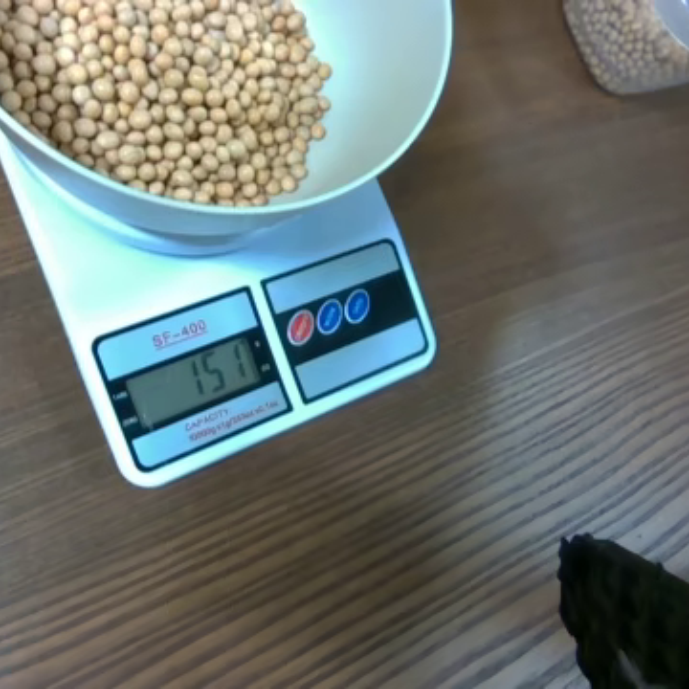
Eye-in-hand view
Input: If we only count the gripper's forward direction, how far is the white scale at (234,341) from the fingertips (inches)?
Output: 6.3
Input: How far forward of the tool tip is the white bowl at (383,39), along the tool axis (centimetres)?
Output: 19.6
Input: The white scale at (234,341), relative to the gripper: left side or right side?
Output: left
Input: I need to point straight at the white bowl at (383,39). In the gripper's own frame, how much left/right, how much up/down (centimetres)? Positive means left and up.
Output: [-3.7, 7.4]
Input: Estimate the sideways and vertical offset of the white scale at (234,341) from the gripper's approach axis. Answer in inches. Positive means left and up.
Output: [0.9, -1.5]
